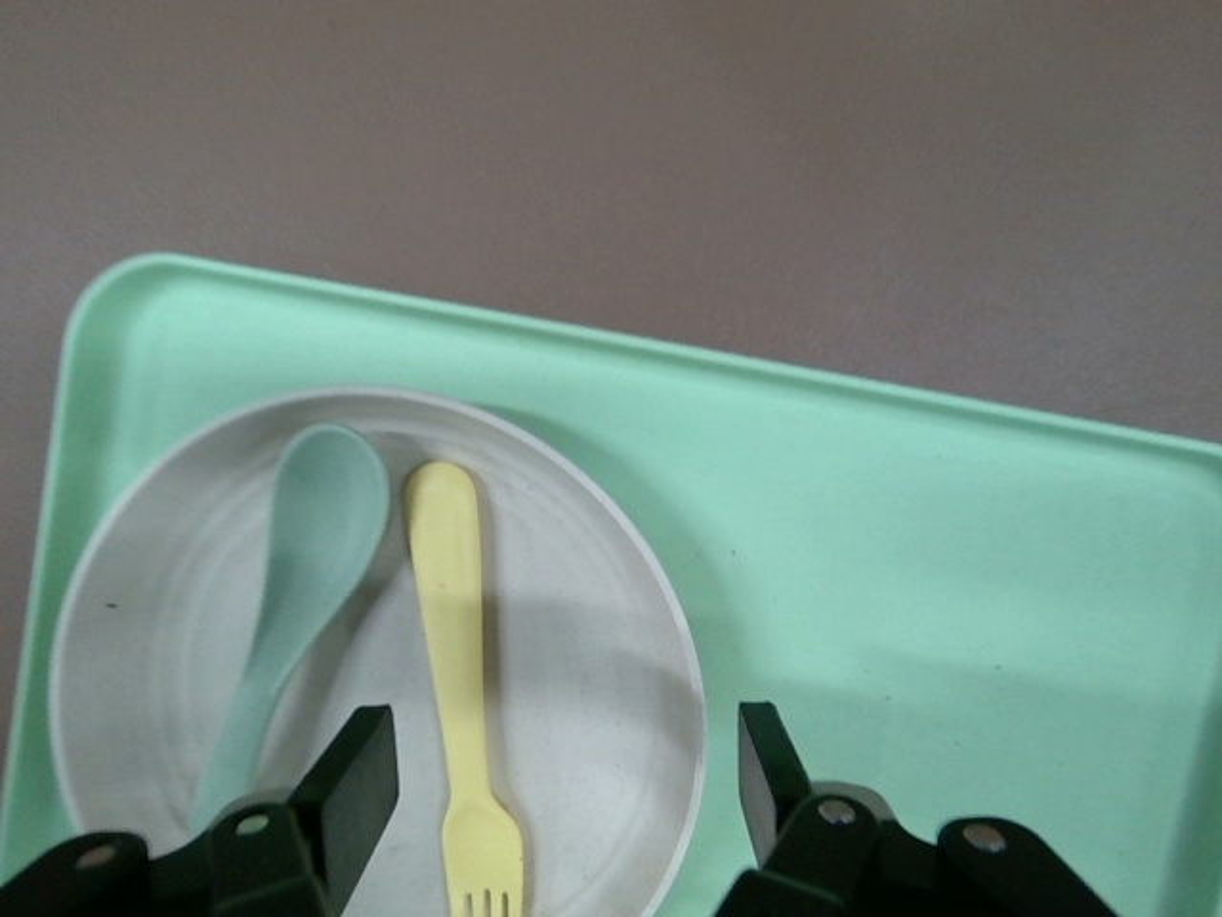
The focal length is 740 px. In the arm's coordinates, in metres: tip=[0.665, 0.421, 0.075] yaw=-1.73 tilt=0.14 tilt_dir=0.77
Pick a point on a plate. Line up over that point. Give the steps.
Plate: at (594, 652)
Going straight down, the gripper lands at: (605, 644)
Offset right in the image ~ -0.003 m
Offset up in the image ~ -0.002 m
Image right, in the arm's axes = (cos(yaw), sin(yaw)) = (cos(-1.73), sin(-1.73)) = (-0.159, -0.987)
Image up, in the arm's axes = (-sin(yaw), cos(yaw)) = (0.987, -0.159)
Move = offset right * image right + offset up * image up = -0.003 * (-0.159, -0.987) + (-0.002) * (0.987, -0.159) = (-0.001, 0.003) m
Goal = tip + move = (0.665, 0.421) + (-0.001, 0.003) = (0.664, 0.424) m
Distance to move = sqrt((-0.001)**2 + 0.003**2) = 0.003 m
Lined up to begin with (within 0.02 m)? 0.003 < 0.02, so yes
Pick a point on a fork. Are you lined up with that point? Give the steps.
Fork: at (464, 688)
Going straight down, the gripper lands at: (605, 644)
Offset right in the image ~ -0.042 m
Offset up in the image ~ -0.012 m
Image right, in the arm's axes = (cos(yaw), sin(yaw)) = (cos(-1.73), sin(-1.73)) = (-0.159, -0.987)
Image up, in the arm's axes = (-sin(yaw), cos(yaw)) = (0.987, -0.159)
Move = offset right * image right + offset up * image up = -0.042 * (-0.159, -0.987) + (-0.012) * (0.987, -0.159) = (-0.005, 0.043) m
Goal = tip + move = (0.665, 0.421) + (-0.005, 0.043) = (0.660, 0.464) m
Distance to move = sqrt((-0.005)**2 + 0.043**2) = 0.043 m
Lined up (within 0.02 m)? 0.043 >= 0.02, so no
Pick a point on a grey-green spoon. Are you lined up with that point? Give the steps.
Grey-green spoon: at (296, 574)
Going straight down, the gripper lands at: (605, 644)
Offset right in the image ~ -0.090 m
Offset up in the image ~ 0.025 m
Image right, in the arm's axes = (cos(yaw), sin(yaw)) = (cos(-1.73), sin(-1.73)) = (-0.159, -0.987)
Image up, in the arm's axes = (-sin(yaw), cos(yaw)) = (0.987, -0.159)
Move = offset right * image right + offset up * image up = -0.090 * (-0.159, -0.987) + 0.025 * (0.987, -0.159) = (0.039, 0.085) m
Goal = tip + move = (0.665, 0.421) + (0.039, 0.085) = (0.704, 0.506) m
Distance to move = sqrt(0.039**2 + 0.085**2) = 0.094 m
Lined up (within 0.02 m)? 0.094 >= 0.02, so no
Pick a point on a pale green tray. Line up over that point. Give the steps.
Pale green tray: at (917, 574)
Going straight down, the gripper lands at: (605, 644)
Offset right in the image ~ 0.097 m
Offset up in the image ~ 0.023 m
Image right, in the arm's axes = (cos(yaw), sin(yaw)) = (cos(-1.73), sin(-1.73)) = (-0.159, -0.987)
Image up, in the arm's axes = (-sin(yaw), cos(yaw)) = (0.987, -0.159)
Move = offset right * image right + offset up * image up = 0.097 * (-0.159, -0.987) + 0.023 * (0.987, -0.159) = (0.007, -0.099) m
Goal = tip + move = (0.665, 0.421) + (0.007, -0.099) = (0.672, 0.322) m
Distance to move = sqrt(0.007**2 + (-0.099)**2) = 0.099 m
Lined up to begin with (within 0.02 m)? 0.099 >= 0.02, so no
